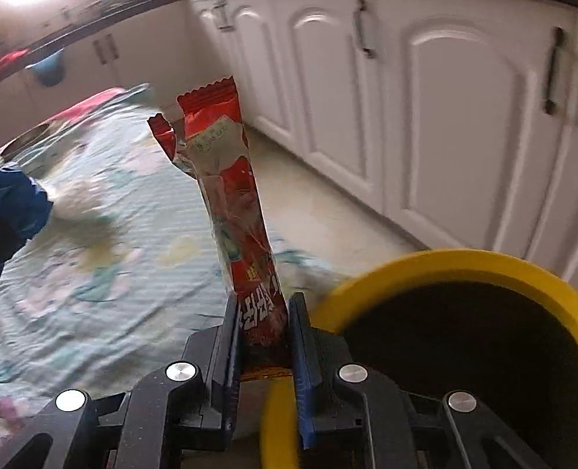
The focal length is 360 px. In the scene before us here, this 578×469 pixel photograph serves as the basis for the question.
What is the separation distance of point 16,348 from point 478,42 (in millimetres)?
676

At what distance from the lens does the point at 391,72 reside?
25.24 inches

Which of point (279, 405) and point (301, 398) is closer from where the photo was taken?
point (301, 398)

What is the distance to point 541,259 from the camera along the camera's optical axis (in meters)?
0.523

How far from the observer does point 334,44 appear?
0.738 meters

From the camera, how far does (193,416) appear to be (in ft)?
0.228

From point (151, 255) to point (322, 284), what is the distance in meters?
0.139

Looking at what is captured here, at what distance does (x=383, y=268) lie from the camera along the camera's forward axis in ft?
0.930

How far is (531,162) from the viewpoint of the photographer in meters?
0.463

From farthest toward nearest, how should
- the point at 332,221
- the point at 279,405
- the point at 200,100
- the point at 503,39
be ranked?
the point at 332,221 > the point at 503,39 > the point at 279,405 > the point at 200,100

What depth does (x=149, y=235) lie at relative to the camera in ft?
0.975

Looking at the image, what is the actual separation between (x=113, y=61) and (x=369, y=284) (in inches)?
63.03

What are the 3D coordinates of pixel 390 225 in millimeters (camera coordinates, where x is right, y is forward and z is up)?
(301, 1034, 26)

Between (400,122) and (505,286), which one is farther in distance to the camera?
(400,122)

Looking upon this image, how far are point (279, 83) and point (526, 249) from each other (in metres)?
0.865

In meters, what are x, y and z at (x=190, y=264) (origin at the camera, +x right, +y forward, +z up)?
(-0.073, 0.262, -0.023)

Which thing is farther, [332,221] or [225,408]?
[332,221]

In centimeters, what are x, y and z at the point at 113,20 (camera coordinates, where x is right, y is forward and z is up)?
(-77.8, 125.3, 95.7)

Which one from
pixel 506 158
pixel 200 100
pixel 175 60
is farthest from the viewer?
pixel 175 60

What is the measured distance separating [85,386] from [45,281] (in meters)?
0.135

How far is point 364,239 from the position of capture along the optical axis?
103.3 cm

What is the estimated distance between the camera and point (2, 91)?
1118 millimetres

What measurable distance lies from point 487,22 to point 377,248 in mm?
691
